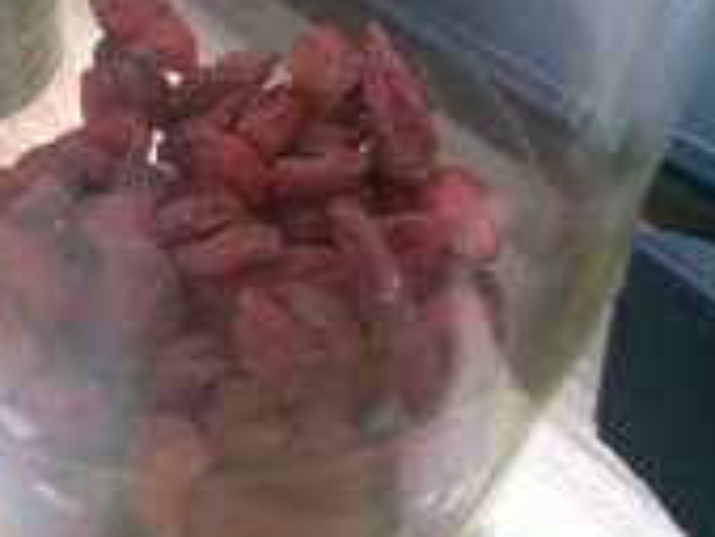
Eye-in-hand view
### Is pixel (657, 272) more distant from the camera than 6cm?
Yes.

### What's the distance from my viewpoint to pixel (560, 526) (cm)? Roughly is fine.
Its depth is about 13cm.

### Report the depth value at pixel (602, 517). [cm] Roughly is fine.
13cm.

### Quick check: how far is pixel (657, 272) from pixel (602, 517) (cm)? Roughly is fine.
5cm

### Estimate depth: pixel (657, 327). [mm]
I'd estimate 93mm.

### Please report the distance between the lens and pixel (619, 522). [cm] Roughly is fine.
Roughly 13cm from the viewpoint.

